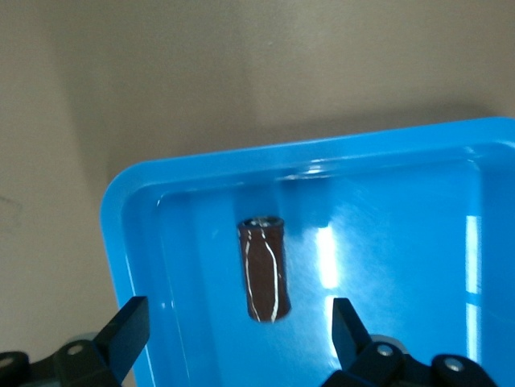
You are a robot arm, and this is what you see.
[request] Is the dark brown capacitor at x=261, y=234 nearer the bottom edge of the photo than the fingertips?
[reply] No.
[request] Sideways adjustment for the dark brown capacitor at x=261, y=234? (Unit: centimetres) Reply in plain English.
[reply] To line the gripper up with the dark brown capacitor at x=261, y=234, it needs to move 1.1 centimetres right.
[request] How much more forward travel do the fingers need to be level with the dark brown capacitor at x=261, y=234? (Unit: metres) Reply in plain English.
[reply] For the fingertips to be even with the dark brown capacitor at x=261, y=234, the arm must advance 0.027 metres.
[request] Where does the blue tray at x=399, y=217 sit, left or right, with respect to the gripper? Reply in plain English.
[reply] To bring the tool in line with the blue tray at x=399, y=217, nudge it right.
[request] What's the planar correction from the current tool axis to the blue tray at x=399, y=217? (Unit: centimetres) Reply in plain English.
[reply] The in-plane displacement from the gripper axis to the blue tray at x=399, y=217 amounts to 10.4 centimetres right and 4.5 centimetres up.
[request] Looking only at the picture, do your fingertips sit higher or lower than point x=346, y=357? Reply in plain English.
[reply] In the picture, the fingertips appear higher than point x=346, y=357.
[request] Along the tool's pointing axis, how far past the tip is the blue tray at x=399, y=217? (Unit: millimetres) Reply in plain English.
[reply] Moving straight along its axis, the tool tip reaches the level of the blue tray at x=399, y=217 after 48 millimetres.
